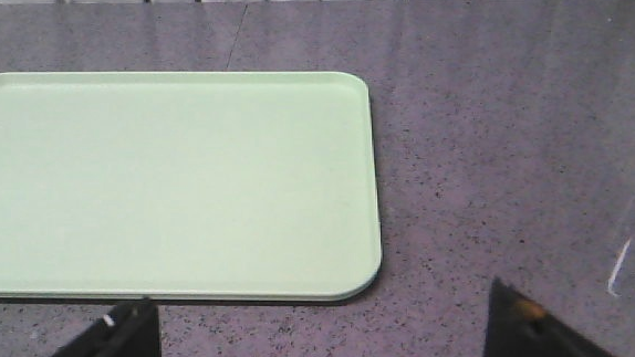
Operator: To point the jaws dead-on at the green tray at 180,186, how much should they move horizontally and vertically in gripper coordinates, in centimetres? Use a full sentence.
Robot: It's 10.0 centimetres left and 7.0 centimetres down in the gripper's frame.
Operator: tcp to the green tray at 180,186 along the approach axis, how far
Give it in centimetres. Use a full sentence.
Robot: Along the tool axis, the green tray at 180,186 sits beyond the tool tip by 28.0 centimetres.
